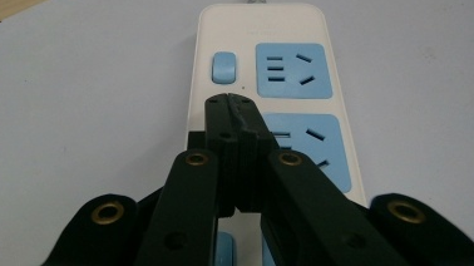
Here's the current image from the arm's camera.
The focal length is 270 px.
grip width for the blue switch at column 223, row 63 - 1.1 centimeters
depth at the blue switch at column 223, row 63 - 13.4 centimeters
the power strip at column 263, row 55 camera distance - 13.8 centimeters
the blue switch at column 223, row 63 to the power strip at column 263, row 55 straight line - 2.1 centimeters
